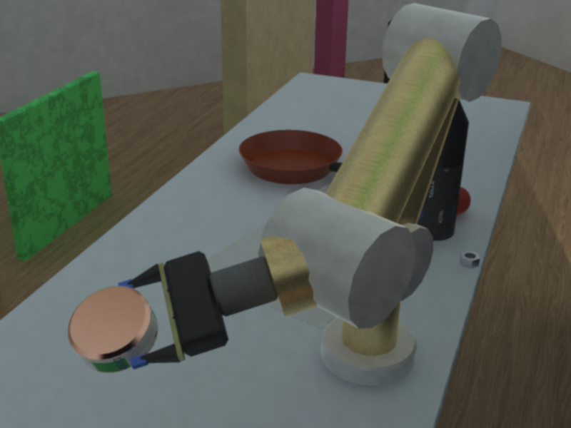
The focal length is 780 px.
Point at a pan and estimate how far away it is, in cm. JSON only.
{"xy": [290, 155], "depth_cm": 185.9}
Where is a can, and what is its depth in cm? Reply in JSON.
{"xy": [113, 329], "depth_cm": 76.2}
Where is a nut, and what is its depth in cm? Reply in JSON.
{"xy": [470, 259], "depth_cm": 142.0}
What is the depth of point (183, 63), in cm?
436.6
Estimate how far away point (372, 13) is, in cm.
481.6
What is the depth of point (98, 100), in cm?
296.2
